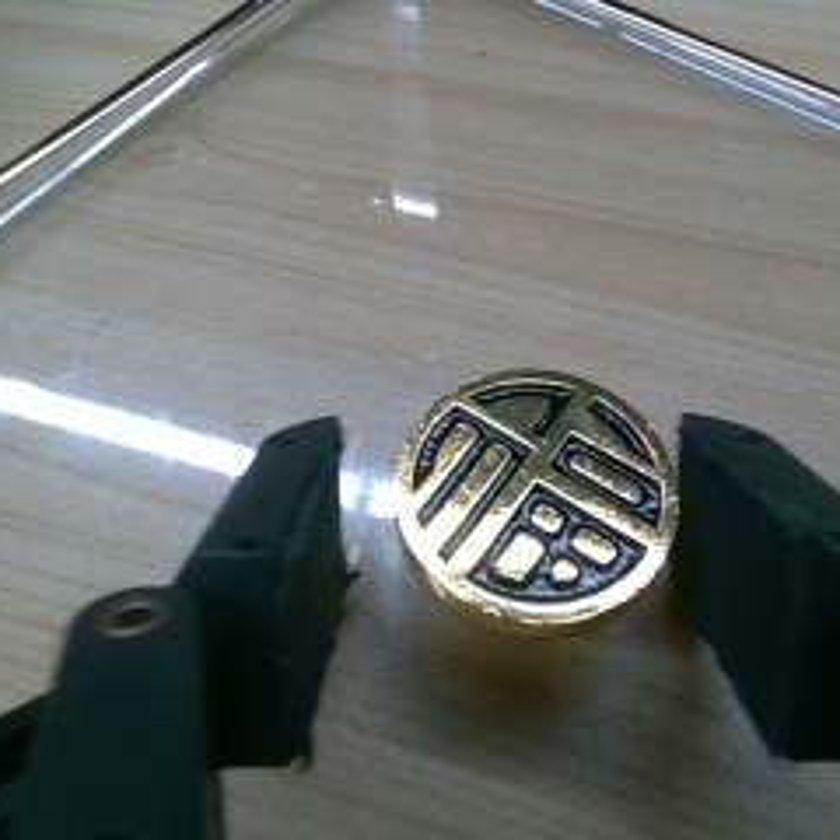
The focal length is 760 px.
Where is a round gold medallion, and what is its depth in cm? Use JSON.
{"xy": [533, 463], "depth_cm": 8.4}
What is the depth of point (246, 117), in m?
0.168
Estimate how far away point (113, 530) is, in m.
0.118
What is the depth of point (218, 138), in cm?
16.4
